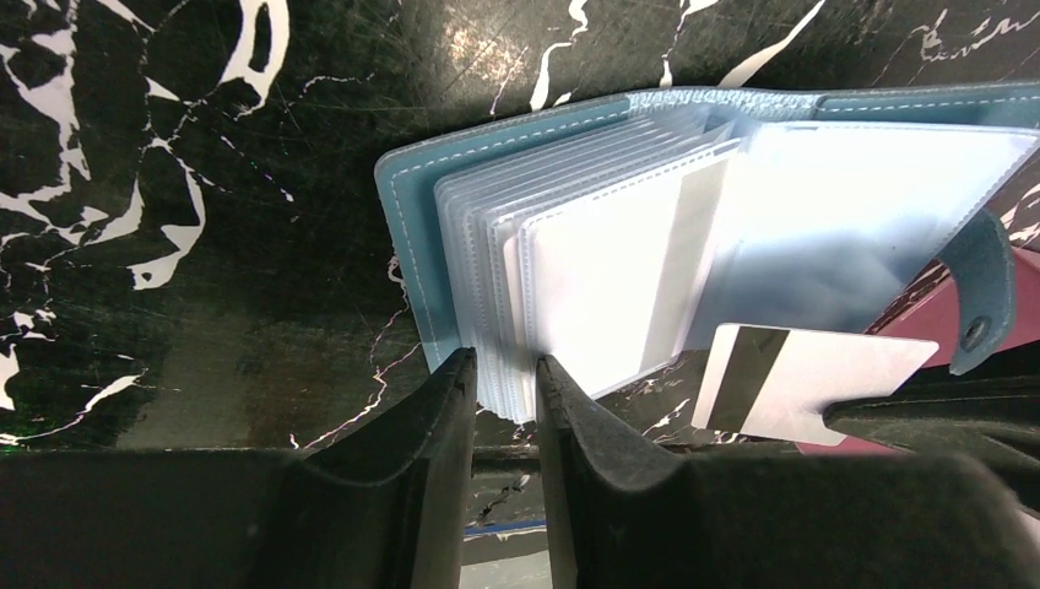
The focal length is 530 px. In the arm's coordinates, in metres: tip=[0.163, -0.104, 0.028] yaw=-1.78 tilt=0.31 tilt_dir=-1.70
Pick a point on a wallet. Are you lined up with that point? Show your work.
Wallet: at (589, 234)
Going straight down, the gripper lands at: (501, 362)
Error right in the picture: about 0.017 m
Error up in the picture: about 0.048 m
Picture right, in the arm's axes = (cos(yaw), sin(yaw)) = (cos(-1.78), sin(-1.78)) = (-0.208, -0.978)
Picture up, in the arm's axes = (-sin(yaw), cos(yaw)) = (0.978, -0.208)
Move = error right * picture right + error up * picture up = 0.017 * (-0.208, -0.978) + 0.048 * (0.978, -0.208) = (0.043, -0.027) m
Goal = tip + move = (0.163, -0.104) + (0.043, -0.027) = (0.206, -0.131) m
Distance to move = sqrt(0.043^2 + (-0.027)^2) = 0.051 m
Lined up (within 0.02 m)? 0.051 >= 0.02, so no
